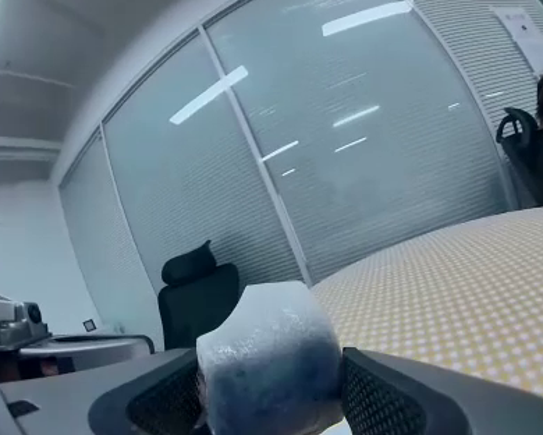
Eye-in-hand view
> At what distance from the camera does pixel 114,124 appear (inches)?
53.5 inches.
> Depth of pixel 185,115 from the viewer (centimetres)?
114.6 centimetres.
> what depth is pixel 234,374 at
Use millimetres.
66 millimetres.
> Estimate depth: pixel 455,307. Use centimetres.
25.8 centimetres.
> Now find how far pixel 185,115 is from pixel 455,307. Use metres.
1.409 metres.
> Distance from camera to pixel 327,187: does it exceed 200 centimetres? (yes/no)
No.
